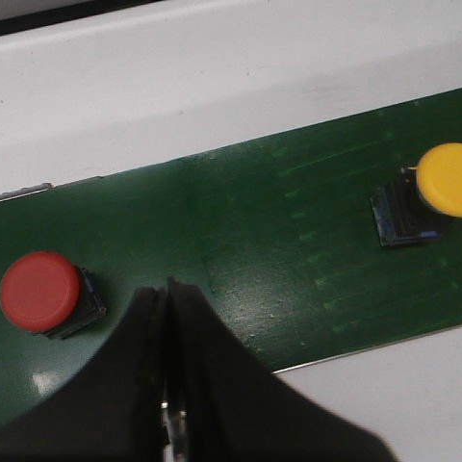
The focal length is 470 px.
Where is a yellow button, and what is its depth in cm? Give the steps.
Location: (445, 168)
Opposite edges: (444, 144), (444, 213)
Size in pixels = 213 − 144 = 69 px
True size ≈ 3.8 cm
Distance = focal length × true size / size in pixels = 470 × 3.8 / 69 = 25.9 cm
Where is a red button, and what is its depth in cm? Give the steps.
Location: (40, 286)
Opposite edges: (21, 326), (57, 254)
Size in pixels = √((57 − 21)² + (326 − 254)²) = 80 px
True size ≈ 4.1 cm
Distance = focal length × true size / size in pixels = 470 × 4.1 / 80 = 24.1 cm
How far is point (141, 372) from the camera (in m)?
0.07
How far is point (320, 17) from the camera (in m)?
0.43
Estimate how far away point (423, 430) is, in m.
0.33
